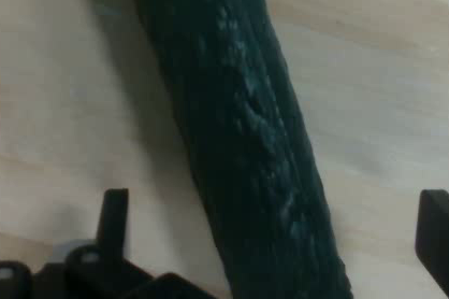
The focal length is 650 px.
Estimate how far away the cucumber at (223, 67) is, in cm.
20.2
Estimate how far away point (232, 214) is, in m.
0.196
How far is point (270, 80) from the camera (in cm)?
19.5
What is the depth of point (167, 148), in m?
0.224
